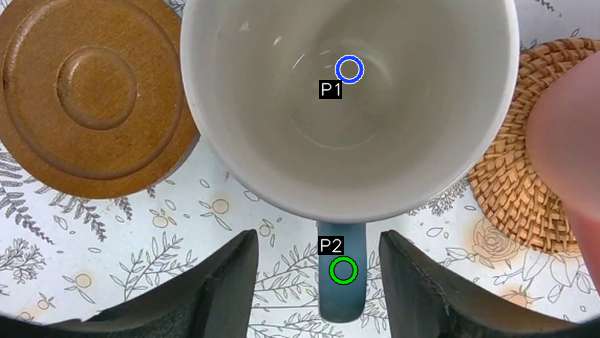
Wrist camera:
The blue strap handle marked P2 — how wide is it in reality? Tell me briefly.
Around 13 millimetres, I'd say.
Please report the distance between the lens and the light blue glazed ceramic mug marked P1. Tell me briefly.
The camera is 193 millimetres from the light blue glazed ceramic mug marked P1.
